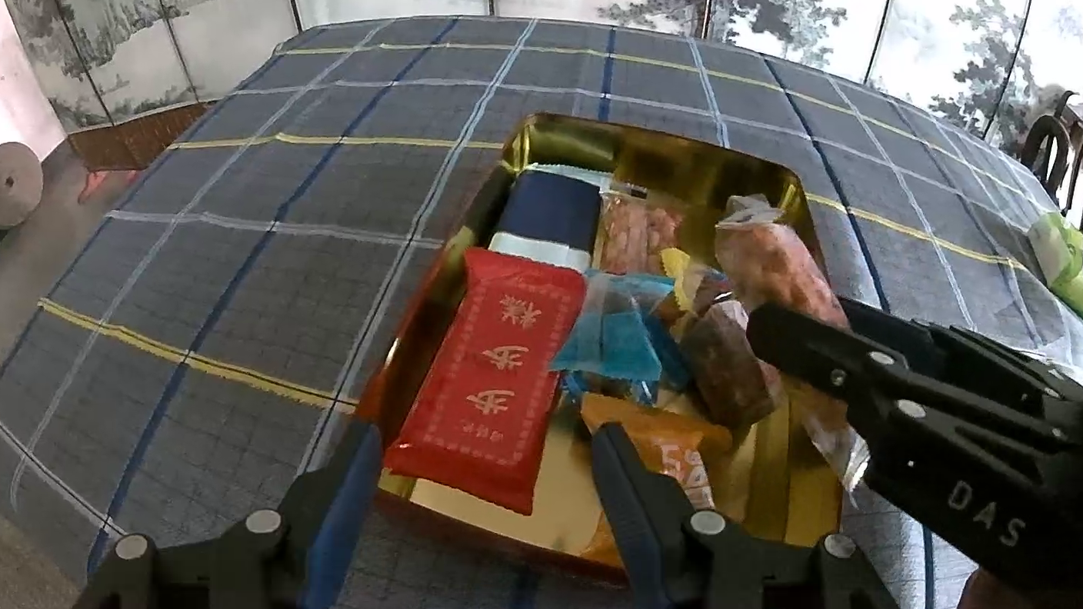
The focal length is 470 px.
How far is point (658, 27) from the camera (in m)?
0.88
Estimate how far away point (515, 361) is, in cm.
19.6
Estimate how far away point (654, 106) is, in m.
0.38
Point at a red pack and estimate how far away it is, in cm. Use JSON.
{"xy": [478, 419], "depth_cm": 18.6}
